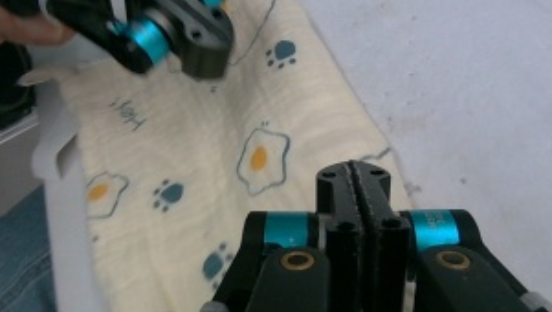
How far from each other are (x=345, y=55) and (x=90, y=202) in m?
0.15

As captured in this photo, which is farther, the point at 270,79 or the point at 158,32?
the point at 270,79

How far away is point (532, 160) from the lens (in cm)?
14.2

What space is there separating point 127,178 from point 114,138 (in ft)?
0.10

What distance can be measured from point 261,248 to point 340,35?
0.15 m

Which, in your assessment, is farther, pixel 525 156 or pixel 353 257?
pixel 525 156

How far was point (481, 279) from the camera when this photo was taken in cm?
6.1

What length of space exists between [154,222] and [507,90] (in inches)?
6.53

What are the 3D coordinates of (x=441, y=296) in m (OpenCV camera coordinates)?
(0.026, 0.022, 0.060)

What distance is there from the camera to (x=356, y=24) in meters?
0.21

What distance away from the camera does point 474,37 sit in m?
0.18

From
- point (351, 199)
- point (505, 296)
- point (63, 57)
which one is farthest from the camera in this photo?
point (63, 57)

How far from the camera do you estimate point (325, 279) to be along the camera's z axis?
0.06m

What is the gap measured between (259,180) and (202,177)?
0.03 metres

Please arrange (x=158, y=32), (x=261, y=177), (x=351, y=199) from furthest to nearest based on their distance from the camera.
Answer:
(x=261, y=177)
(x=158, y=32)
(x=351, y=199)

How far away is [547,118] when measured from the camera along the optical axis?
0.486 ft

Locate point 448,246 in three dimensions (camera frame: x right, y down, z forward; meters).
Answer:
(0.032, 0.017, 0.071)

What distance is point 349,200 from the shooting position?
8.9 centimetres

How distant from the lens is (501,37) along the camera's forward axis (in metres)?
0.17

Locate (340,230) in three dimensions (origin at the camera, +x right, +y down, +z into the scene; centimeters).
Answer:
(1.3, 1.4, 7.6)

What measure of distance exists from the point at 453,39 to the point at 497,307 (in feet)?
0.51

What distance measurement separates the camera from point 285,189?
17.3cm

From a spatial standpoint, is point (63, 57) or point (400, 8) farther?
point (63, 57)
